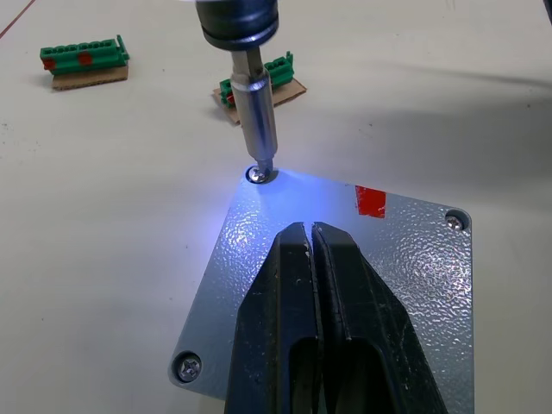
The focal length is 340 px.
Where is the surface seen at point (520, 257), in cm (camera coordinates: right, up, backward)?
(10.7, -2.2, -14.8)

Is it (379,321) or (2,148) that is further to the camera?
(2,148)

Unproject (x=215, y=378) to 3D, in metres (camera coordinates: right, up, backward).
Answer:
(-0.015, -0.040, -0.079)

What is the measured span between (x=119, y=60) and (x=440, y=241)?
19.9cm

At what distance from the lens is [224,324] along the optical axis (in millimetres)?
86

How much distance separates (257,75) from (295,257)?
4.6 centimetres

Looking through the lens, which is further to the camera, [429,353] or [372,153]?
[372,153]

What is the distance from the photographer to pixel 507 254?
148 mm

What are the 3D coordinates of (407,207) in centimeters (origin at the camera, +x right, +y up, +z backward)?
(4.0, 0.0, -10.4)

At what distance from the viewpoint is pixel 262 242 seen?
9.9cm

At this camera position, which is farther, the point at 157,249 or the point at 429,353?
the point at 157,249

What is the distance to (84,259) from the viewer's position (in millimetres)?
143

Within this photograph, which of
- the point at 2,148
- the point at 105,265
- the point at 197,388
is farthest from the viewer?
the point at 2,148

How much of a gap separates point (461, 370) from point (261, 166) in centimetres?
7.7

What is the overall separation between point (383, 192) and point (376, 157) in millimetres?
76

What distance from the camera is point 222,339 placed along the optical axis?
8.4cm

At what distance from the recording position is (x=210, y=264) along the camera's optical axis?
9.5 centimetres

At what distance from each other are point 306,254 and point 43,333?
0.113m

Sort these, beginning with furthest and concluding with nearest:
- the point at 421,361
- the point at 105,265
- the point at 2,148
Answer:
1. the point at 2,148
2. the point at 105,265
3. the point at 421,361

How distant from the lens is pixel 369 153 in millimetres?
178

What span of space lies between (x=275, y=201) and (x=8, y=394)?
117 mm

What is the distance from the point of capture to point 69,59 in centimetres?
18.9

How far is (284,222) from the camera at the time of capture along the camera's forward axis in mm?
102
